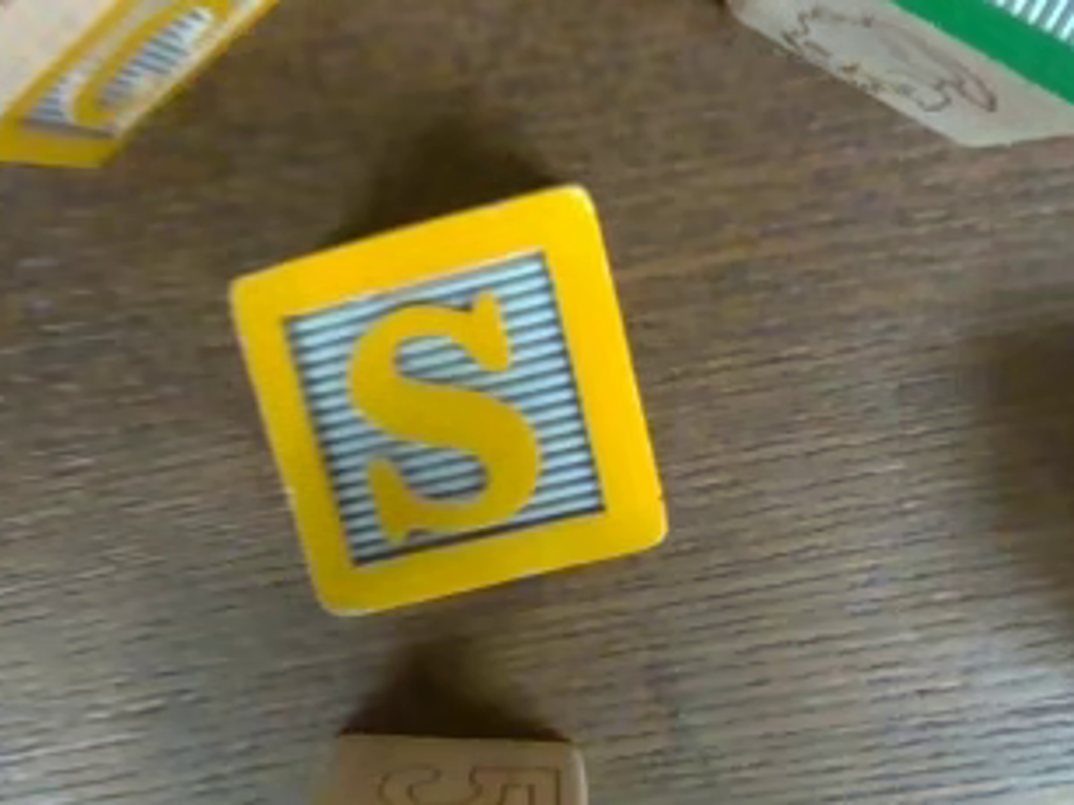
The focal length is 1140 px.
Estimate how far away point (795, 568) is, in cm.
12.8
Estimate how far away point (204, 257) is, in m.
0.125
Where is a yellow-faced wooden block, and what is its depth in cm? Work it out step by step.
Pixel: (432, 337)
Edge pixels: (406, 232), (501, 580)
Span in pixels = sqrt((501 - 406)^2 + (580 - 232)^2) = 361 px
True span ≈ 3.1 cm
Depth = focal length * true span / span in pixels = 1140 * 3.1 / 361 = 9.8 cm
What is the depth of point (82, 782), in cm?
14.2
